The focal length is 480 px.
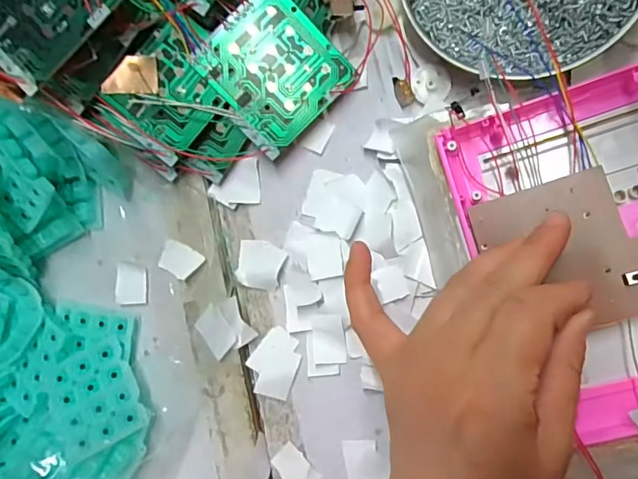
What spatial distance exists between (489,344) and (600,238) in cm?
9.1

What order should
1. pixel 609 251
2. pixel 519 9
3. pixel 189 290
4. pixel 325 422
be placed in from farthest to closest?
pixel 189 290
pixel 325 422
pixel 519 9
pixel 609 251

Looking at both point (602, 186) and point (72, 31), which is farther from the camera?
point (72, 31)

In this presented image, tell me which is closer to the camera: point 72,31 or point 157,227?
point 72,31

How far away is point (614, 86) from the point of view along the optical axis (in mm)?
220

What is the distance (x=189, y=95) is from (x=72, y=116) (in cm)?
6.4

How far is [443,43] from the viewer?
0.266 metres

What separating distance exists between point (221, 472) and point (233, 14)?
0.270 m

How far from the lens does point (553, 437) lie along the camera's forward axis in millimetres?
172

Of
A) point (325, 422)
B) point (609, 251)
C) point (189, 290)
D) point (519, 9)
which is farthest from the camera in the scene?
point (189, 290)

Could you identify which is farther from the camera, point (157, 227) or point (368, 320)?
point (157, 227)

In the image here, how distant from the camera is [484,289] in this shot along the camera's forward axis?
7.50 inches

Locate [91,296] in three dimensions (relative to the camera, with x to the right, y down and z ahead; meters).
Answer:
(-0.143, 0.037, 0.337)

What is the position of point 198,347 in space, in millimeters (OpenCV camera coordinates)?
(-72, 67, 312)

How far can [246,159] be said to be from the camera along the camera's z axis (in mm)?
315

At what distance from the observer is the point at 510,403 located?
0.511 feet

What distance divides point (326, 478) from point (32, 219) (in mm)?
238

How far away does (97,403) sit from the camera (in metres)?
0.310

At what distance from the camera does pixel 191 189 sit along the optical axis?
32.3 cm

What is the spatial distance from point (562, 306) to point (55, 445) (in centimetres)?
30.5

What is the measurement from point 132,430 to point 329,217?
173 mm

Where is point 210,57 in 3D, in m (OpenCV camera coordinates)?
(-0.059, -0.104, 0.289)

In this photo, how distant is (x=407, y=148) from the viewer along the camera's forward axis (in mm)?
259
